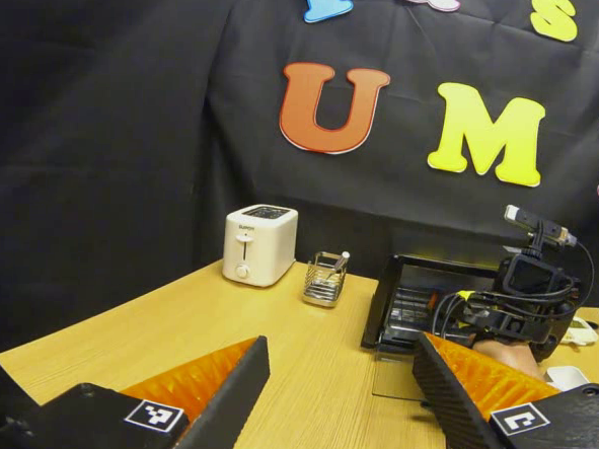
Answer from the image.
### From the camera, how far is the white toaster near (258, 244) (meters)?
0.632 meters

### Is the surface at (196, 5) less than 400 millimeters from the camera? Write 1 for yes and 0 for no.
0

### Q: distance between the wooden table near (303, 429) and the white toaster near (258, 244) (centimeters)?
40.8 centimeters

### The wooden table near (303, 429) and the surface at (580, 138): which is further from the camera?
the surface at (580, 138)

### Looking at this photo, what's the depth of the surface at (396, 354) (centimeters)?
44.7 centimeters

